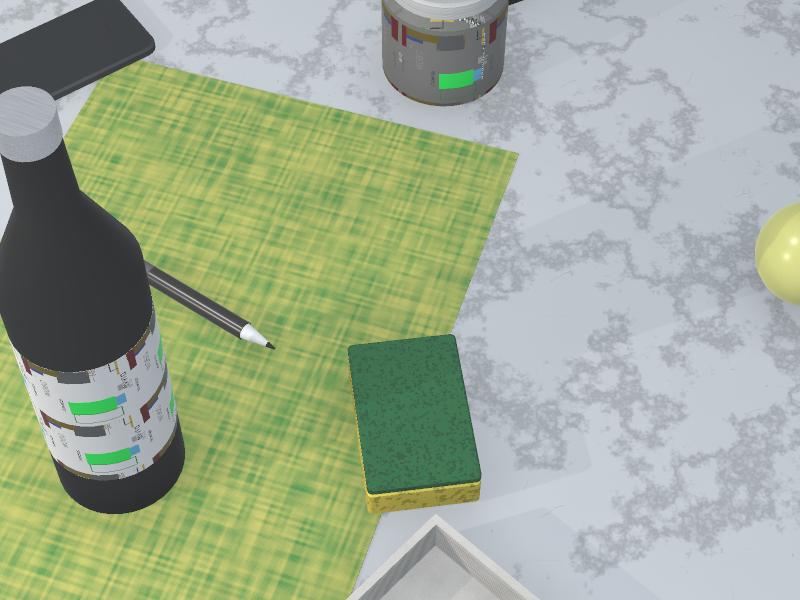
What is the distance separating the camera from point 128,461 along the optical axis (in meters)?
0.86

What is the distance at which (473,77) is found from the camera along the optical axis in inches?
42.14

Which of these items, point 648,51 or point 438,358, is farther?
point 648,51

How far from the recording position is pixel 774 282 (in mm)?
962

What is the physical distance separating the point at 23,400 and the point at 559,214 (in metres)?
0.37

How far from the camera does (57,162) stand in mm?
699

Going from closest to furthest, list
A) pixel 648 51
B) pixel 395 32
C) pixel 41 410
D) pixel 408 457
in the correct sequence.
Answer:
pixel 41 410, pixel 408 457, pixel 395 32, pixel 648 51

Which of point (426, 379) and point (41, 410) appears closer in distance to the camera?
point (41, 410)

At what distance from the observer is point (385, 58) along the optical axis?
1.09 meters

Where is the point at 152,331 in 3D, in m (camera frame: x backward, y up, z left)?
(-0.808, -0.016, 0.129)

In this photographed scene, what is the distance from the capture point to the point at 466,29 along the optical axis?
1.03 m

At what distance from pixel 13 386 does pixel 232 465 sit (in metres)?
0.15

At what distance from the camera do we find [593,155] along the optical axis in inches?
42.04

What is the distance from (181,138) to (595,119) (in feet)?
0.95

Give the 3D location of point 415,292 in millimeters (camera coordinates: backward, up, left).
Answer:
(-998, 5, -10)

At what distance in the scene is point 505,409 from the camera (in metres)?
0.95

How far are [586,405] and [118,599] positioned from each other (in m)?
0.30

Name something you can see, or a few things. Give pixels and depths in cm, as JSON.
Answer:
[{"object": "bottle", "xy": [82, 323], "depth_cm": 75.3}, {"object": "sponge", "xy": [413, 424], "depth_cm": 90.5}]
